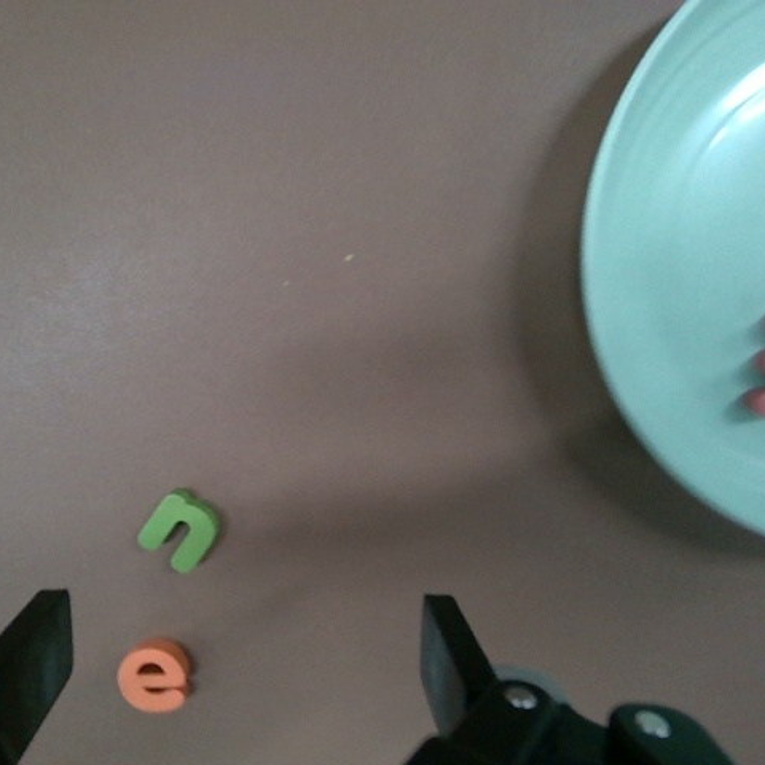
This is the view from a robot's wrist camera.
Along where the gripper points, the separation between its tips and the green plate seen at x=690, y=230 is 5 cm.
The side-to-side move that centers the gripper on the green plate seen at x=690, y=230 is 14 cm to the right.
